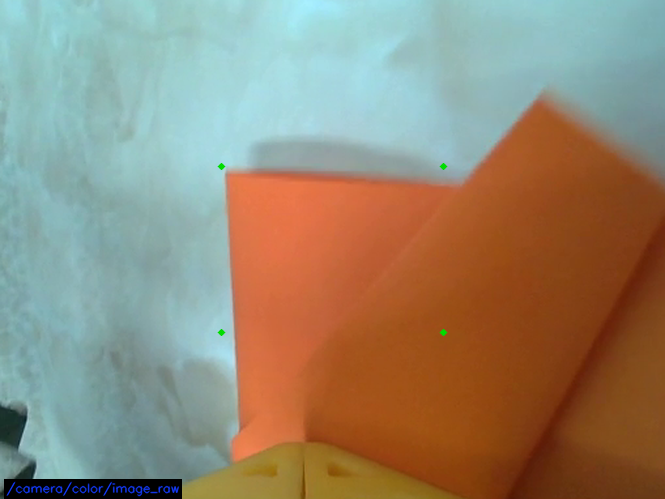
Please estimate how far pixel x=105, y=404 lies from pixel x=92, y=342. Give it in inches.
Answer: 0.9
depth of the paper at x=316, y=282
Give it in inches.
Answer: 3.5
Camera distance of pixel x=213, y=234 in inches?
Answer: 4.5
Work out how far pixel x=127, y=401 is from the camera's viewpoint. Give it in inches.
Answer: 6.4
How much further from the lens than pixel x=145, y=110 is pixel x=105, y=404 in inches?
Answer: 1.9
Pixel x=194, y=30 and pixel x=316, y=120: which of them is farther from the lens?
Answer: pixel x=194, y=30
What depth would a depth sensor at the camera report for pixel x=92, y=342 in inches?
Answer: 7.1
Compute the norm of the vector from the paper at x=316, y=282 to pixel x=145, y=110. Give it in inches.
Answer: 3.0
